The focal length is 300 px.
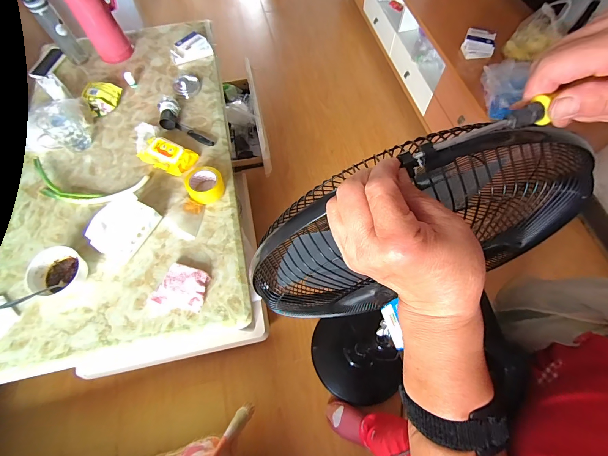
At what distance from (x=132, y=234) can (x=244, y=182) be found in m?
0.58

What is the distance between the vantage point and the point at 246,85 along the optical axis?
58.03 inches

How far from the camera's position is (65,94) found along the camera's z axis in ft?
3.37

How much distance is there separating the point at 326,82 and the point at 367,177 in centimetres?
171.2

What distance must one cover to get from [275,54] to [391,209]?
207.4 centimetres

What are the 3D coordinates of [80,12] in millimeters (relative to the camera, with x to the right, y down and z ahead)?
(-760, -731, 1022)

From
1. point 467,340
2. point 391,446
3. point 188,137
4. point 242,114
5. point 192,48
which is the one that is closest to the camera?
point 467,340

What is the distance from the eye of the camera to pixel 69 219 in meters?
0.89

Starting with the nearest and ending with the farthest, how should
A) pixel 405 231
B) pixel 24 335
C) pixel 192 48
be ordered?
pixel 405 231 → pixel 24 335 → pixel 192 48

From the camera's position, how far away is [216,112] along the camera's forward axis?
105.1 cm

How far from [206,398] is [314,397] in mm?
398

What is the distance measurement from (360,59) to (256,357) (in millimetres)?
1657

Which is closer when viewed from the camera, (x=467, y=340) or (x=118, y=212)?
(x=467, y=340)

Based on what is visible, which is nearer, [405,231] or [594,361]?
[405,231]

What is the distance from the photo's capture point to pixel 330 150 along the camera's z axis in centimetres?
152.0

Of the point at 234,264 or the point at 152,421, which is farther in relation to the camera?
the point at 152,421

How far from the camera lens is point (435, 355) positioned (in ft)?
0.70

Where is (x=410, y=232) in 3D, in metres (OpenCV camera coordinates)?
(0.063, 0.003, 0.179)

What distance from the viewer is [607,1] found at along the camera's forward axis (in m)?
1.03

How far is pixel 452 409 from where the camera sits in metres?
0.21

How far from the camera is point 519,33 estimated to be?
1.13m

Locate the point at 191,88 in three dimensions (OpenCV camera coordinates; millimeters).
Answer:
(-404, -503, 1085)

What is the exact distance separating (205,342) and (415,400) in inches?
37.87
